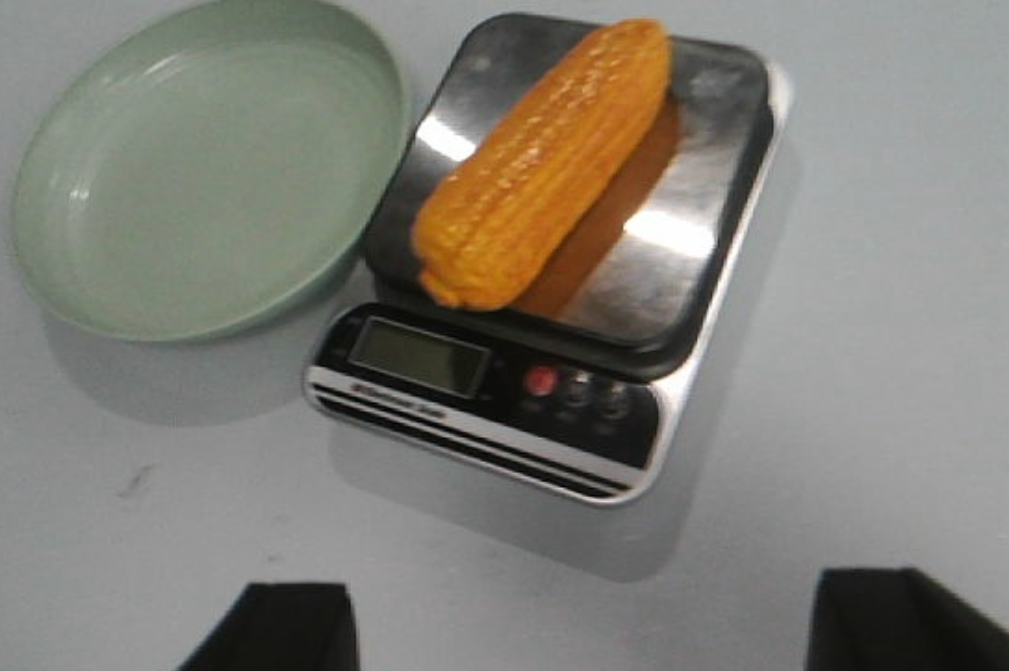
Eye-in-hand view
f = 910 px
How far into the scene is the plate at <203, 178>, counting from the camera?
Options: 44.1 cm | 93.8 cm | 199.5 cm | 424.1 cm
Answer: 44.1 cm
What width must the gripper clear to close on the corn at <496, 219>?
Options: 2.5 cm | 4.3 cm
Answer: 4.3 cm
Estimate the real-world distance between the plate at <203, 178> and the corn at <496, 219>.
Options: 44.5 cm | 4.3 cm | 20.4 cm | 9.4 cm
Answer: 20.4 cm
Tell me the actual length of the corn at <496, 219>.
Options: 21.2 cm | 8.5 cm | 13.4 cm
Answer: 13.4 cm
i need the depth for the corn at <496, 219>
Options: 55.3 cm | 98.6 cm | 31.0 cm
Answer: 31.0 cm
